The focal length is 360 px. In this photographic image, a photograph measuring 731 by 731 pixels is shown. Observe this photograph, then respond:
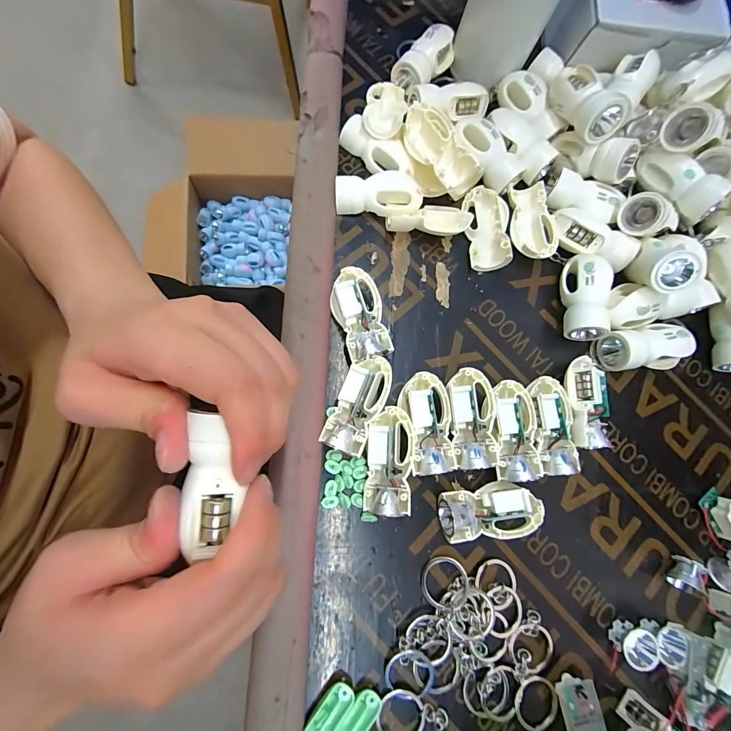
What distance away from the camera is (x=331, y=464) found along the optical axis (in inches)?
9.32

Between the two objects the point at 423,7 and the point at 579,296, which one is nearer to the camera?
the point at 579,296

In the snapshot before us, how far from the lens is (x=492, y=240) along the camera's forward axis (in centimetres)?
28.2

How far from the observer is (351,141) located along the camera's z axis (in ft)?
0.941

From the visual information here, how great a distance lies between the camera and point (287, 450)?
224mm

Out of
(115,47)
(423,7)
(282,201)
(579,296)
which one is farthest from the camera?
(115,47)

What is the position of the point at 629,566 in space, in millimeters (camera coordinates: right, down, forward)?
(186, 141, 251)

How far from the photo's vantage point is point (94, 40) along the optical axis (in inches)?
63.12

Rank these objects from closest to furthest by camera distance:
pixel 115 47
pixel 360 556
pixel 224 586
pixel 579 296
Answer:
pixel 224 586
pixel 360 556
pixel 579 296
pixel 115 47

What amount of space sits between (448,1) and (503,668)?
551mm

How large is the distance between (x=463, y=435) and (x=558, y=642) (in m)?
0.147

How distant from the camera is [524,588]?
0.782 feet

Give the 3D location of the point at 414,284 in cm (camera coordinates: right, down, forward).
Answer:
(3.8, -6.2, 27.5)

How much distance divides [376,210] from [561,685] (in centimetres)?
34.6

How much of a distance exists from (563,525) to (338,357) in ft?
0.649

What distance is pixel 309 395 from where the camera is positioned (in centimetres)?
24.2

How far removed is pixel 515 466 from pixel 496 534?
45 mm

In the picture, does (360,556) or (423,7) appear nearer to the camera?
(360,556)

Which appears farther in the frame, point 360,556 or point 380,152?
point 380,152

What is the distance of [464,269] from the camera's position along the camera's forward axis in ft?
0.930

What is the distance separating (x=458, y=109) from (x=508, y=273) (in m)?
0.141

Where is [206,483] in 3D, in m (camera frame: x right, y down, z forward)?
(-0.063, 0.046, 0.141)

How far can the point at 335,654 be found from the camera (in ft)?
0.709
